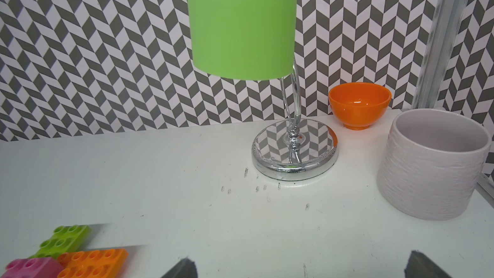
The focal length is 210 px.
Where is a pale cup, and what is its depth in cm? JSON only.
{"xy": [434, 162], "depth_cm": 20.5}
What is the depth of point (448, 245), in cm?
22.0
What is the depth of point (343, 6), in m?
0.38
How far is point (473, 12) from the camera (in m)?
0.34
